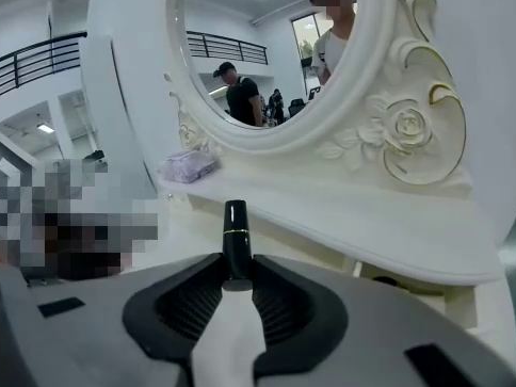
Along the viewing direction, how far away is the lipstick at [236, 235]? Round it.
12 centimeters from the camera.

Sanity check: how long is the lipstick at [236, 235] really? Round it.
It measures roughly 6 centimeters.

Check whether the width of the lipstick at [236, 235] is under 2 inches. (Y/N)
Y.

